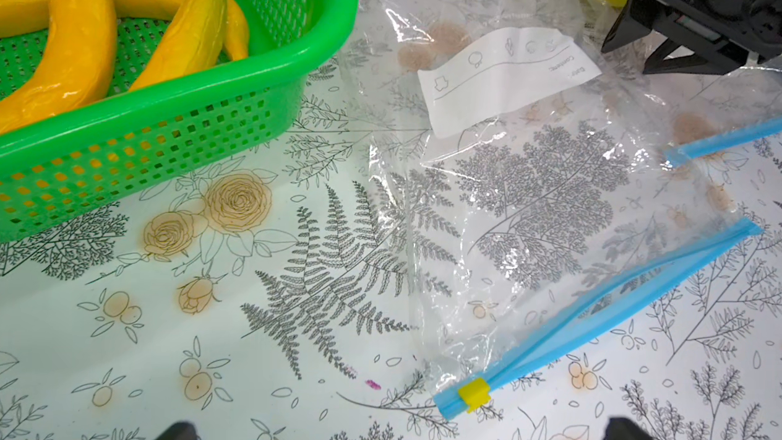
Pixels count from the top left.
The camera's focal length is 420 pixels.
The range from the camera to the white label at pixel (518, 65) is 272 mm.
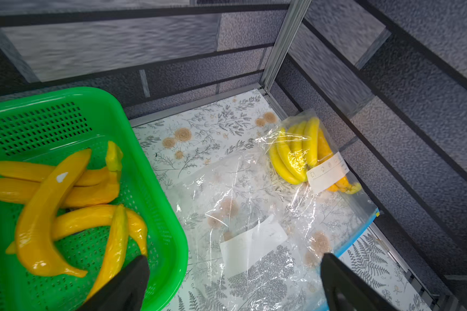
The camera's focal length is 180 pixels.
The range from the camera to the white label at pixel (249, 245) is 370 mm.
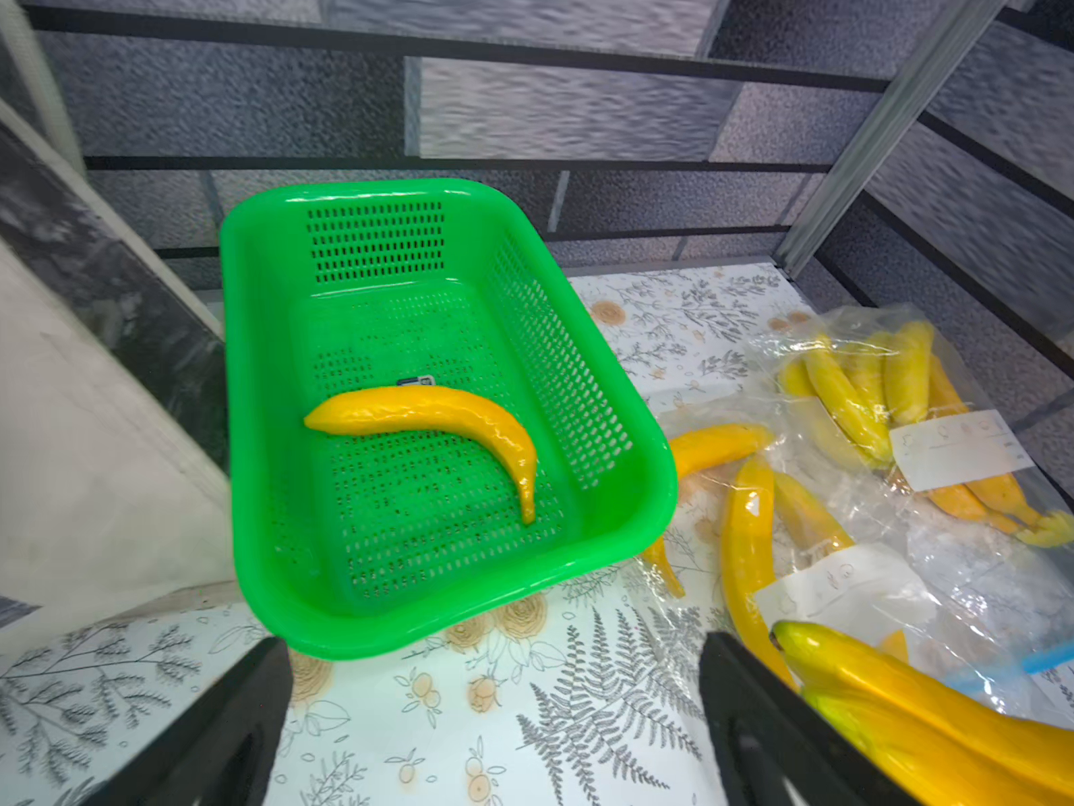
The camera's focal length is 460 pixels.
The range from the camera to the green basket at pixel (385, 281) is 471 mm.
